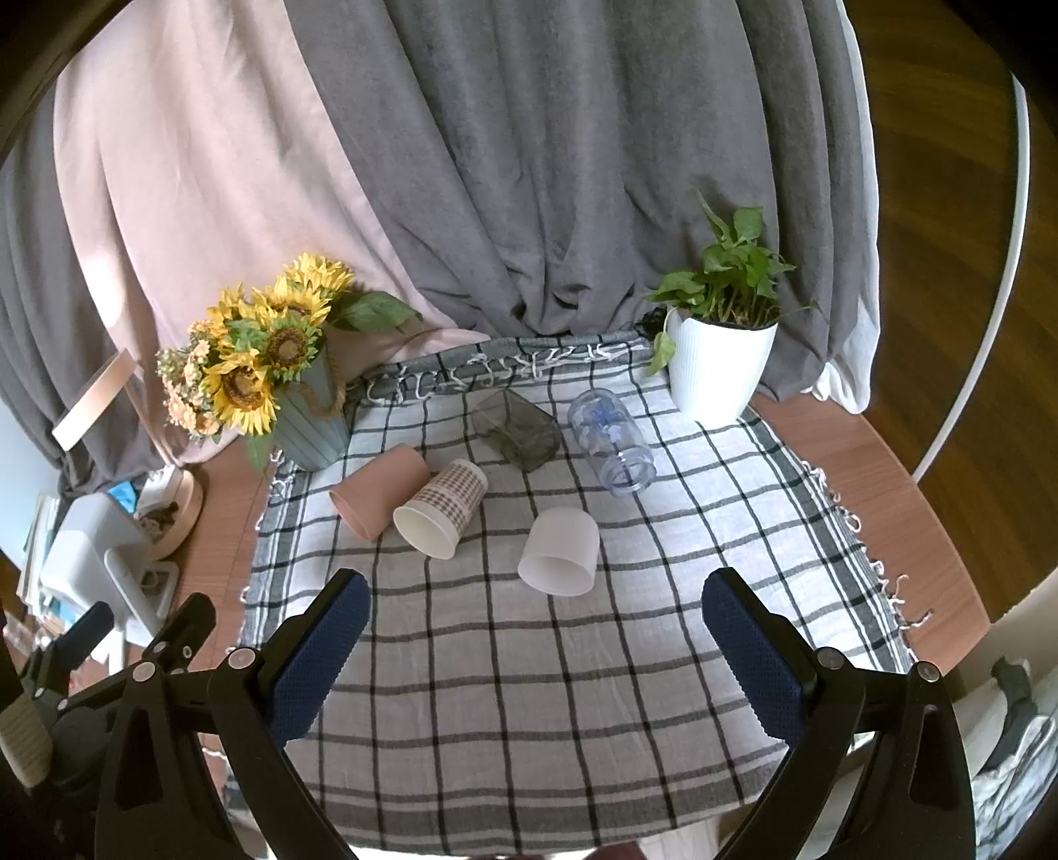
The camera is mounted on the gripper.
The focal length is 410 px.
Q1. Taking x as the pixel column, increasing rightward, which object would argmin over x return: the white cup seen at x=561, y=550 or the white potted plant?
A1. the white cup

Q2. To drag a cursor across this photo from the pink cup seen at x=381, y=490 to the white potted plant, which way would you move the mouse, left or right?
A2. right

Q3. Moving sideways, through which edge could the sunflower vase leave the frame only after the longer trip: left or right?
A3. right

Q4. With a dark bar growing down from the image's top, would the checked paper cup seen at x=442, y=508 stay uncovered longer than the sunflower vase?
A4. yes

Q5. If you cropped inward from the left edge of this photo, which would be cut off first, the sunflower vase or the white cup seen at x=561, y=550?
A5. the sunflower vase

